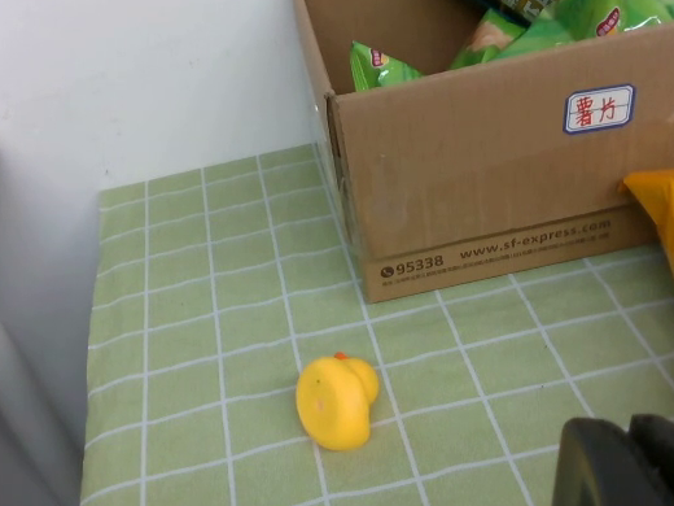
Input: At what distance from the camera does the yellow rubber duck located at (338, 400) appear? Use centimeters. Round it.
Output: about 41 centimeters
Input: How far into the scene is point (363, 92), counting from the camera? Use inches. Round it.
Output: about 16 inches
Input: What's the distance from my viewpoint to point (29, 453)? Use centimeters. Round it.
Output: about 71 centimeters
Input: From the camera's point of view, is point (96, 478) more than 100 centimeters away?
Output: no
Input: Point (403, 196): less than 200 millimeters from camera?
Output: no
